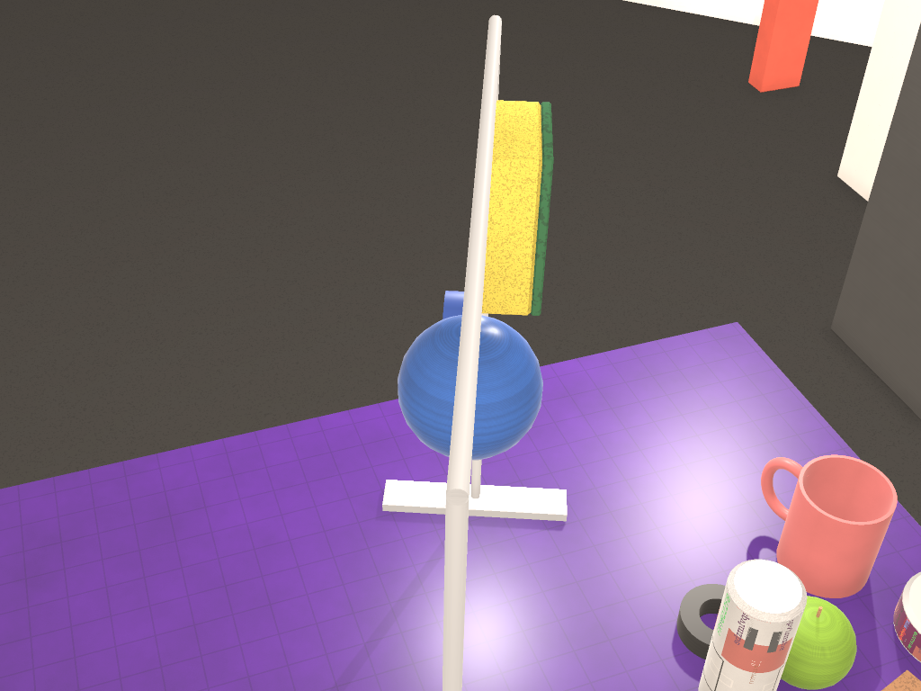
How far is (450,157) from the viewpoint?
2925 millimetres

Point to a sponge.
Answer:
[518, 208]

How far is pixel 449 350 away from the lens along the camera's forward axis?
485mm

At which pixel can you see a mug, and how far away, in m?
(826, 538), 0.873 m

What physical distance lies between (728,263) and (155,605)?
193.3 cm

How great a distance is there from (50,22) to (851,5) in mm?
2514

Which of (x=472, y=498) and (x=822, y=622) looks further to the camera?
(x=472, y=498)

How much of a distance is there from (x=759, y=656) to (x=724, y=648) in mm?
26

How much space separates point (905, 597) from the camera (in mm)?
872

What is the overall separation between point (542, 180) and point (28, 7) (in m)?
3.480

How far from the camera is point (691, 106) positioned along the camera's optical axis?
3175mm

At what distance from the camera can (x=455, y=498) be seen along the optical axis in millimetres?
386

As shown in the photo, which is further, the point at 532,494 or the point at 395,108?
the point at 395,108

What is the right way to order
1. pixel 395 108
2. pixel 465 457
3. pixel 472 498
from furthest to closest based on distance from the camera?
pixel 395 108, pixel 472 498, pixel 465 457

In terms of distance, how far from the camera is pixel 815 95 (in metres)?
3.244

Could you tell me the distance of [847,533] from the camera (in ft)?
2.826

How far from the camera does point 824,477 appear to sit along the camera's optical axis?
92.5 cm

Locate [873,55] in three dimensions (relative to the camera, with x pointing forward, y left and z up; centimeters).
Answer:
(266.0, -98.6, 69.2)

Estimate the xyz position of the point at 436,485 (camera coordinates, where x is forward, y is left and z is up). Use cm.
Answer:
(98.3, 2.1, -12.3)
